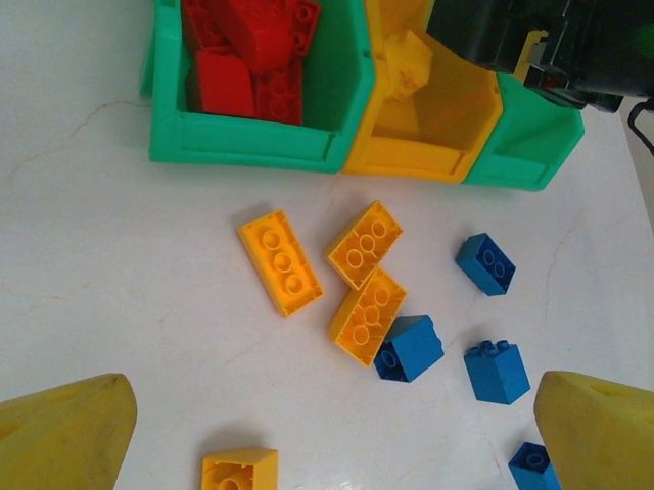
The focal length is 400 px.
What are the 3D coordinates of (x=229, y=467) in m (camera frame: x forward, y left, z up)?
(0.214, 0.053, -0.120)

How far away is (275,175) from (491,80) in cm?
17.8

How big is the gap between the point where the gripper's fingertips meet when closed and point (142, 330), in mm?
162

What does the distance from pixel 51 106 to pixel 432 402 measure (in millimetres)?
320

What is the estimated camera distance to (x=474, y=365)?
12.96 inches

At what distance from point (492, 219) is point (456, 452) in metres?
0.213

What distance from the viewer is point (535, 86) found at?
20.0 cm

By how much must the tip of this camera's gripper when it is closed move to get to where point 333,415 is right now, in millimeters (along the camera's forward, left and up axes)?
(172, -3, -79)

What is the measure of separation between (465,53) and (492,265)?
0.206m

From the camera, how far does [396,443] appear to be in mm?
287

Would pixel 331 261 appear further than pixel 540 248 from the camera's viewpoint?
No

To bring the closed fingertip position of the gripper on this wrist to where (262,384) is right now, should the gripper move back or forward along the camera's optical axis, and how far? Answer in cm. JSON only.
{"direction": "forward", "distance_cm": 15.2}

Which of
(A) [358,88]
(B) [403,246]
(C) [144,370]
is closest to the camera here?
(C) [144,370]

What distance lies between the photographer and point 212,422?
0.743 feet

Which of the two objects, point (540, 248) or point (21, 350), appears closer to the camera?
point (21, 350)

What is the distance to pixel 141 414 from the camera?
210 mm

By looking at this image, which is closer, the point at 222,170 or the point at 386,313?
the point at 222,170

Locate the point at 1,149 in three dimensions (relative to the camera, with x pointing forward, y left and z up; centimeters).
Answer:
(20.2, 16.5, 4.8)

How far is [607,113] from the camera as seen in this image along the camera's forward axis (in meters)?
0.585

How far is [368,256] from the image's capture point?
28.5 centimetres

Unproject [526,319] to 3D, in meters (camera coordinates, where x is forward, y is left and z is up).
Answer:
(0.391, -0.195, -0.073)

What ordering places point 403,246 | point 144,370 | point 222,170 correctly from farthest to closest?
point 403,246, point 222,170, point 144,370

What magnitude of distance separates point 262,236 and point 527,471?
288mm

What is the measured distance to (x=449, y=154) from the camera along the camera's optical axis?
0.310 metres

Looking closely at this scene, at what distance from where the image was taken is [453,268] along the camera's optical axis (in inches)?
13.87

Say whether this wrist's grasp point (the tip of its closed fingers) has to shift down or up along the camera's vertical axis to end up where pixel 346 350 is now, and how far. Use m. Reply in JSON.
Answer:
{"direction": "down", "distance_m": 0.032}

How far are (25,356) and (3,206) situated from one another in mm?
75
